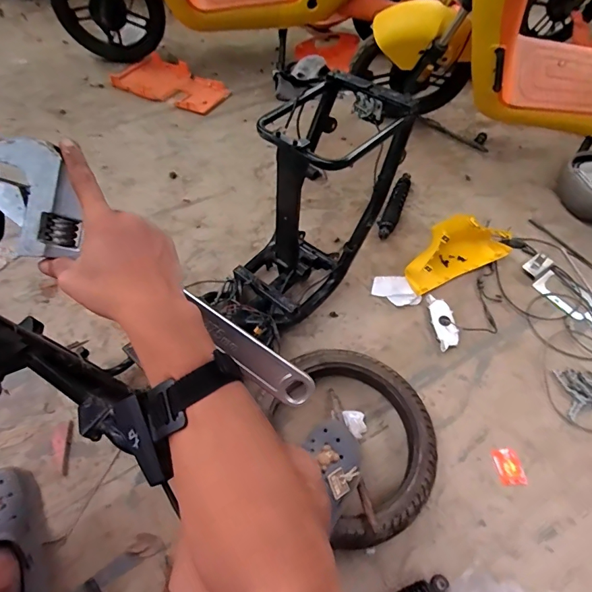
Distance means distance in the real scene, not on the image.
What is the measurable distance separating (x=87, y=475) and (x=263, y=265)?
0.592 meters

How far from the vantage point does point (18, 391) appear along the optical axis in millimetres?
870

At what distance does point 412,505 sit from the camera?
0.734 m

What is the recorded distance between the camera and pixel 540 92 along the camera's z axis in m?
1.242

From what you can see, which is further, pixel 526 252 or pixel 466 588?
pixel 526 252

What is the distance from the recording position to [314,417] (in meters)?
0.851

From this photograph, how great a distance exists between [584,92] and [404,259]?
0.740 meters

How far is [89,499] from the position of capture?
0.763 metres

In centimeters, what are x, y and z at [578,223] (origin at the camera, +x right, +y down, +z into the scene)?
(83.9, -21.5, 124.6)

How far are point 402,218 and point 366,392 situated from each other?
0.550 meters

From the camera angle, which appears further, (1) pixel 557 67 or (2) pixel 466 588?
(1) pixel 557 67

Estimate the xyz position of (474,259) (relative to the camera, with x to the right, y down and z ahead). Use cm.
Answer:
(48.4, -9.8, 114.0)

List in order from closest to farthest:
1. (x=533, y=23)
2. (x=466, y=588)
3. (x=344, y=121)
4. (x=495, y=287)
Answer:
(x=466, y=588) → (x=495, y=287) → (x=344, y=121) → (x=533, y=23)

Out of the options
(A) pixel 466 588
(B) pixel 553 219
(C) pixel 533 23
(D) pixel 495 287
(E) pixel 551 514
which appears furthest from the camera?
(C) pixel 533 23

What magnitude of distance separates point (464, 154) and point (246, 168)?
0.744m

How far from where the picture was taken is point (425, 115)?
5.158 ft

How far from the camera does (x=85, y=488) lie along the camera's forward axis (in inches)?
30.43

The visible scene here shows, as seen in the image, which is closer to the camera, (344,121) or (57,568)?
(57,568)

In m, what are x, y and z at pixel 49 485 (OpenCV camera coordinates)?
(-0.452, 0.347, 0.770)

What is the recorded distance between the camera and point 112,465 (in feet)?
2.611

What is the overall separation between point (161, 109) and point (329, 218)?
0.671m

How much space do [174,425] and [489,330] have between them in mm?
918

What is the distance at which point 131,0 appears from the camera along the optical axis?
4.657 ft
